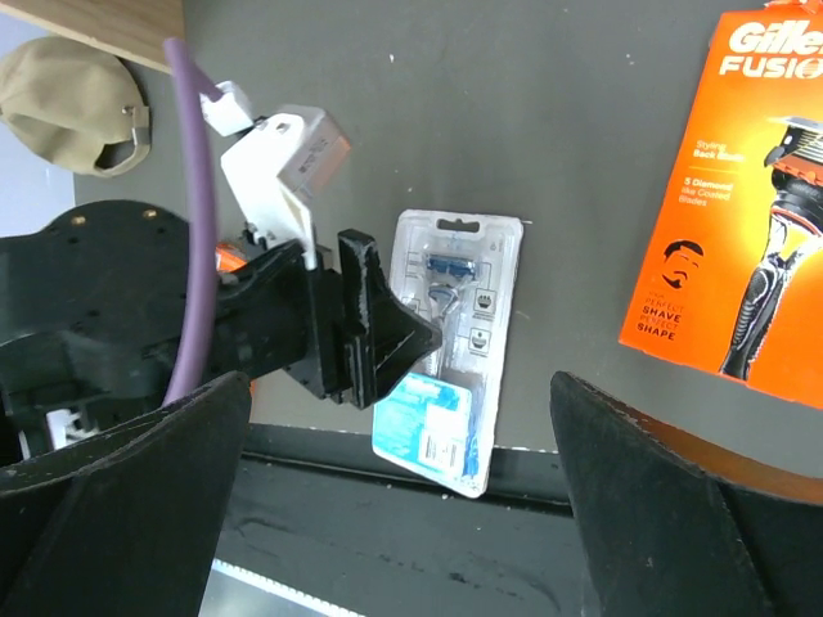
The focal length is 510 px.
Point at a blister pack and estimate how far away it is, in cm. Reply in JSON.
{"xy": [453, 260], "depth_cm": 36.4}
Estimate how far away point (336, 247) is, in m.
0.434
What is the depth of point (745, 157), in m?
0.242
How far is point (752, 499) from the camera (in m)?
0.063
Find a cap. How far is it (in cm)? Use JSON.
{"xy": [70, 97], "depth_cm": 55.6}
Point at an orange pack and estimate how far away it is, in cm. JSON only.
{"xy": [727, 301], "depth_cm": 25.0}
